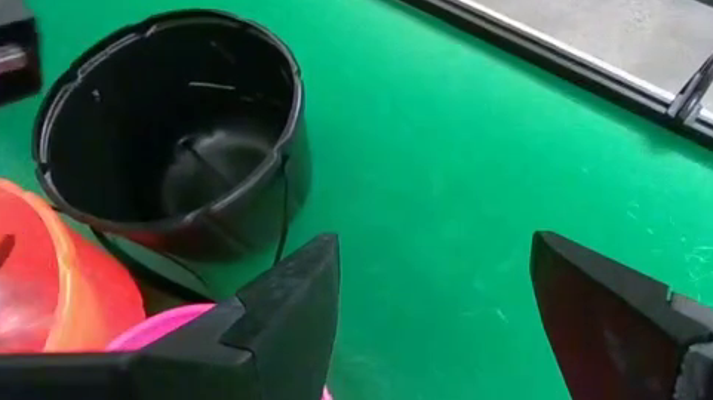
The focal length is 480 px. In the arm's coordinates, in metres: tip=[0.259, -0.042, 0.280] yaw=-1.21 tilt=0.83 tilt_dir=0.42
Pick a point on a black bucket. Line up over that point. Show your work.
Black bucket: at (169, 125)
Spot straight below the gripper: (434, 365)
Gap right in the picture ≈ -0.229 m
Gap up in the picture ≈ 0.193 m
Picture right, in the arm's axes = (cos(yaw), sin(yaw)) = (cos(-1.21), sin(-1.21)) = (0.353, -0.936)
Picture up, in the arm's axes = (-sin(yaw), cos(yaw)) = (0.936, 0.353)
Move = gap right × picture right + gap up × picture up = -0.229 × (0.353, -0.936) + 0.193 × (0.936, 0.353) = (0.100, 0.282) m
New position = tip + move = (0.259, -0.042) + (0.100, 0.282) = (0.359, 0.240) m
Length of the move = √(0.100² + 0.282²) = 0.299 m
Lined up already (within 0.02 m)? 0.299 ≥ 0.02, so no
